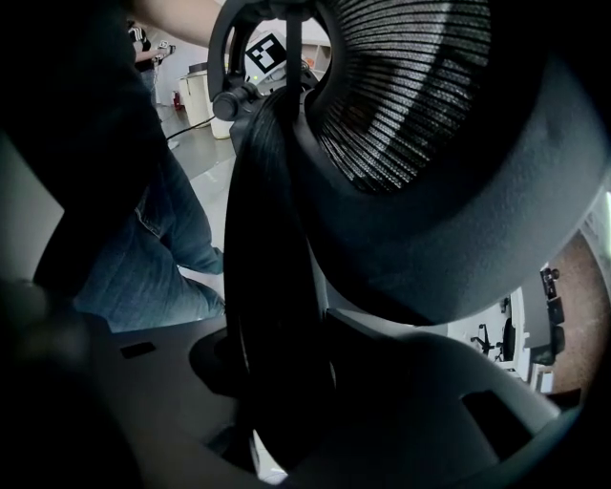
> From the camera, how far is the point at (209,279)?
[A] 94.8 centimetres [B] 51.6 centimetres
A
